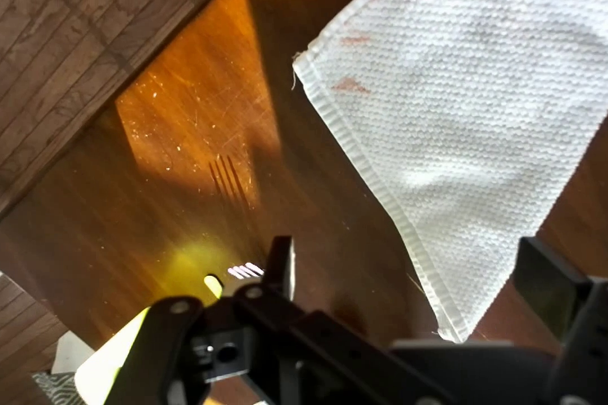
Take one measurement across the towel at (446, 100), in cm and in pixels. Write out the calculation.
True size ≈ 18.9 cm
Edges: (326, 26), (570, 177)
Size in pixels = √((570 - 326)² + (177 - 26)²) = 287 px
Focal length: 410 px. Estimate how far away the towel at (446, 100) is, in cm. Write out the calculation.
Distance = focal length · true size / size in pixels = 410 · 18.9 / 287 = 27.0 cm
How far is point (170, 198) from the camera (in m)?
0.352
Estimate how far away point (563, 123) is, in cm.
26.3
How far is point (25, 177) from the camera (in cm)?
136.4
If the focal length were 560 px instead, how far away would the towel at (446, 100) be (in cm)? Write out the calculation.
Distance = focal length · true size / size in pixels = 560 · 18.9 / 287 = 36.9 cm
